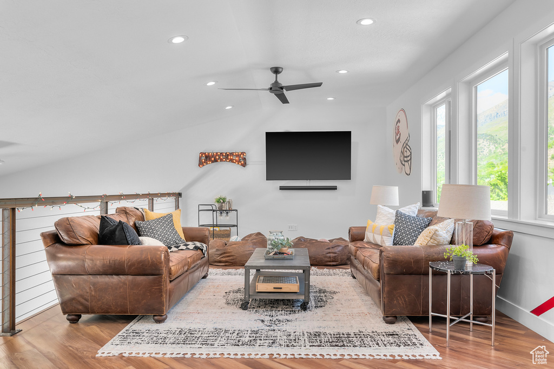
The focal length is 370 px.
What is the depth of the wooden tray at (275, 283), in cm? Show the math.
Edge pixels: (256, 283), (299, 284)
Physical size ≈ 38.1 cm
Size in pixels = sqrt((299 - 256)^2 + (284 - 283)^2) = 43 px
Distance from the camera = focal length * physical size / size in pixels = 370 * 38.1 / 43 = 327.8 cm
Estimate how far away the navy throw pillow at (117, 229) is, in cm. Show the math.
Edge pixels: (98, 241), (140, 241)
Physical size ≈ 35.2 cm
Size in pixels = 140 - 98 = 42 px
Distance from the camera = focal length * physical size / size in pixels = 370 * 35.2 / 42 = 310.1 cm
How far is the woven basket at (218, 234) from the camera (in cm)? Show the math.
Edge pixels: (209, 233), (230, 234)
Physical size ≈ 39.2 cm
Size in pixels = sqrt((230 - 209)^2 + (234 - 233)^2) = 21 px
Distance from the camera = focal length * physical size / size in pixels = 370 * 39.2 / 21 = 690.7 cm
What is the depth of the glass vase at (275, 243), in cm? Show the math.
Edge pixels: (269, 230), (269, 253)
Physical size ≈ 22.5 cm
Size in pixels = 253 - 230 = 23 px
Distance from the camera = focal length * physical size / size in pixels = 370 * 22.5 / 23 = 362.0 cm
